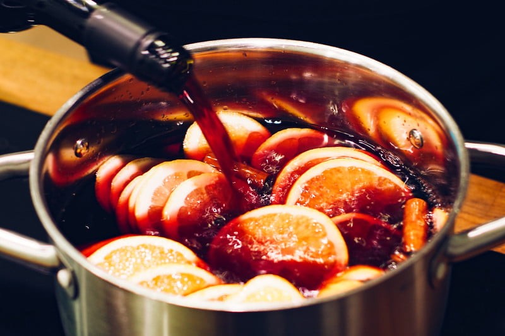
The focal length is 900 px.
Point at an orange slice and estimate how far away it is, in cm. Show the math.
Pixel: (279, 245)
Opposite edges: (210, 246), (345, 245)
Apparent size = sqrt((345 - 210)^2 + (246 - 245)^2) = 135 px
Real size ≈ 7.4 cm
Depth = focal length * real size / apparent size = 900 * 7.4 / 135 = 49.3 cm
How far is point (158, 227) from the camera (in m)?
0.529
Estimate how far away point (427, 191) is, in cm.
55.2
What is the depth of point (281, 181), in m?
0.552
